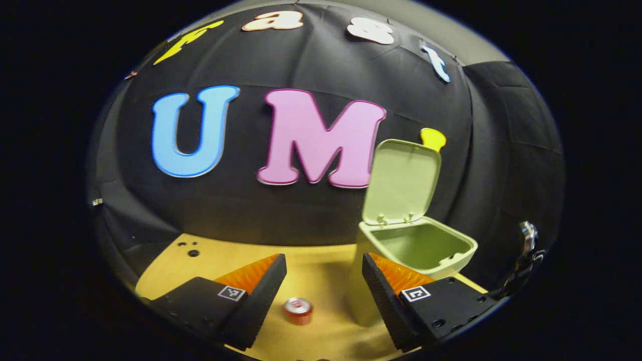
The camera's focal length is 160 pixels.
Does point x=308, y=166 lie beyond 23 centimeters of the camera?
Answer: Yes
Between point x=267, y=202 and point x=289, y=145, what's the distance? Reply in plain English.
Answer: The 3D distance between point x=267, y=202 and point x=289, y=145 comes to 20.1 centimeters.
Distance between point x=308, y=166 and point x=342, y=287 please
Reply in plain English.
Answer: Measured in 3D, the distance from point x=308, y=166 to point x=342, y=287 is 42.8 centimeters.
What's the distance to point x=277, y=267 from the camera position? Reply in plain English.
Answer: The depth of point x=277, y=267 is 12.1 centimeters.
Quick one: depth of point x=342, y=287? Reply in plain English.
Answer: From the lens, point x=342, y=287 is about 39.7 centimeters away.
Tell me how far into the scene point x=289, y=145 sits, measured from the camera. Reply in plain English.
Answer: The range from the camera to point x=289, y=145 is 41.1 centimeters.
